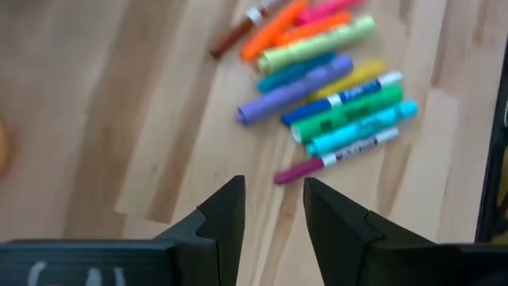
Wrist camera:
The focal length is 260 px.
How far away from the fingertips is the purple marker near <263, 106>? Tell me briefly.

12.2 centimetres in a straight line.

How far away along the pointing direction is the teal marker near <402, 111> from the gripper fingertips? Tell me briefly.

15.4 centimetres more.

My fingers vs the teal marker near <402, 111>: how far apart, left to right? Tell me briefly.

13.5 centimetres right.

